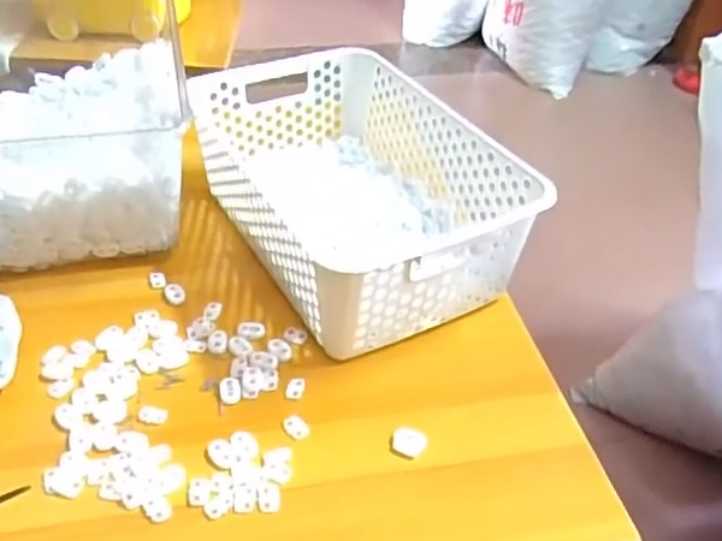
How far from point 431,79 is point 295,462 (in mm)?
1490

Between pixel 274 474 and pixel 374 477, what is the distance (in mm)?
68

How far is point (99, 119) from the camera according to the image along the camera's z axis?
25.96 inches

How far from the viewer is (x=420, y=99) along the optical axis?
661 millimetres

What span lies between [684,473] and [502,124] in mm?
1646

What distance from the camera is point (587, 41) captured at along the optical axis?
1998 millimetres

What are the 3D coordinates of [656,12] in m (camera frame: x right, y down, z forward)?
(0.844, -0.738, 2.030)

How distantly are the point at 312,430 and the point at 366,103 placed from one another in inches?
14.72

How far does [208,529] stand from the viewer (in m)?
0.439

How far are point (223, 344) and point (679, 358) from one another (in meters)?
0.781

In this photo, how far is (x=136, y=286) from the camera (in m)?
0.595

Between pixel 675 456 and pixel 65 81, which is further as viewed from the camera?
pixel 675 456

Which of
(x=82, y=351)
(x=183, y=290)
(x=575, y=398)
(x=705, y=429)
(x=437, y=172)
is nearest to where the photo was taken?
(x=82, y=351)

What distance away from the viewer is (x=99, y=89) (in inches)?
28.40

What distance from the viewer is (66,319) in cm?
55.6

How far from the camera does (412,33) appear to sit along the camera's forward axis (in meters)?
2.304

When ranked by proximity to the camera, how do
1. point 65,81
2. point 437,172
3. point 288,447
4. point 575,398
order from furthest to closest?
point 575,398 → point 65,81 → point 437,172 → point 288,447

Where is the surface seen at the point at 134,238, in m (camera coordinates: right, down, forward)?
(-0.196, -0.028, 0.599)

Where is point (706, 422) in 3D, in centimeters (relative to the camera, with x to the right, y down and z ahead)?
(50.6, 22.3, 104.1)

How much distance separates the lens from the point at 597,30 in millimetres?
2002

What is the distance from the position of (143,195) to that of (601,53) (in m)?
1.815

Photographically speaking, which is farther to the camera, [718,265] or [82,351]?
[718,265]

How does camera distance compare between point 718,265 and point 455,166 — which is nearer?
point 455,166
